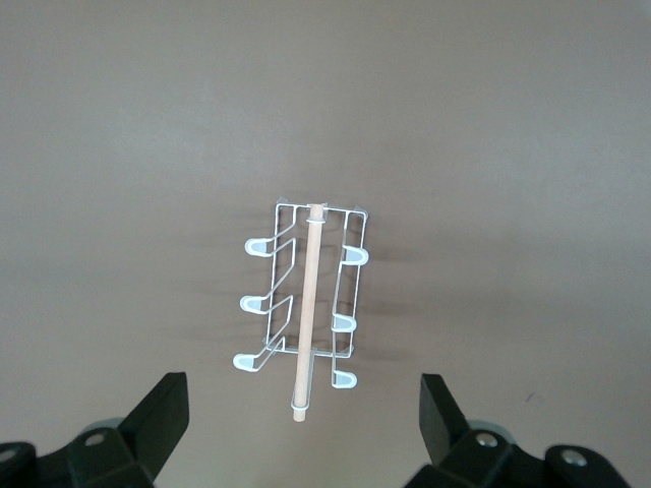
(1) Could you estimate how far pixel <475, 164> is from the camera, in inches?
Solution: Approximately 22.5 inches.
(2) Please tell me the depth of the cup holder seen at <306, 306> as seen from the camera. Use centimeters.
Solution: I'd say 42.9 centimeters.
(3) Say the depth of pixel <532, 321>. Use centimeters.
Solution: It's about 60.8 centimeters away.
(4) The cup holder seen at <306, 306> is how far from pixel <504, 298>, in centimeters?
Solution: They're about 34.2 centimeters apart.
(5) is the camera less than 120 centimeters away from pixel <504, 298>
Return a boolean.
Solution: true
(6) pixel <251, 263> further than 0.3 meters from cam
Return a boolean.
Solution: true
